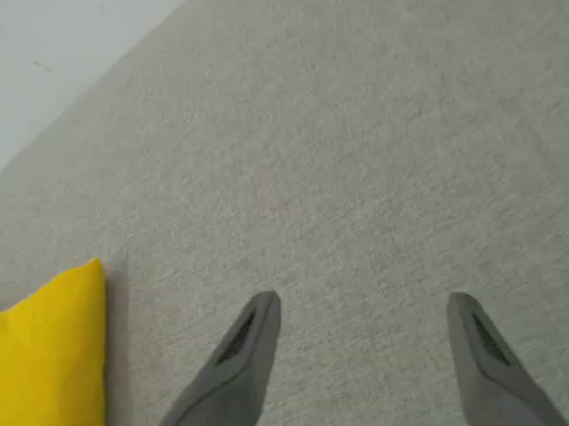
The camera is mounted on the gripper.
The surface at (390,93) lies at roughly 19.5 centimeters from the camera.
The nearer to the camera, of the surface at (101,125) and the surface at (53,256), is the surface at (53,256).
Of the surface at (33,121) and the surface at (40,359), the more distant from the viewpoint is the surface at (33,121).
The camera's distance to the surface at (219,292) comes out to 20.6 centimeters.
The camera is separated from the surface at (17,179) by 42.1 centimeters.
The surface at (390,93) and the surface at (101,125) sit about 24.0 centimeters from each other.
The surface at (17,179) lies at a distance from the surface at (53,256) of about 15.4 centimeters.
